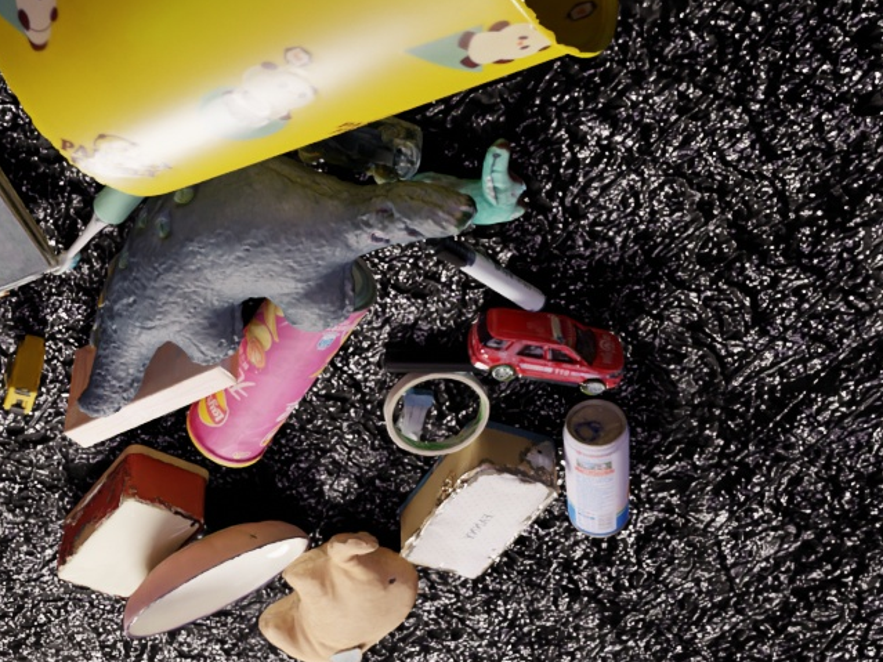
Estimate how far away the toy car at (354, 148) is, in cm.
83.4
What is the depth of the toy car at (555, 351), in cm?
96.7
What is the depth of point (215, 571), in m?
1.175
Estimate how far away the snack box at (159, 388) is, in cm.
98.6
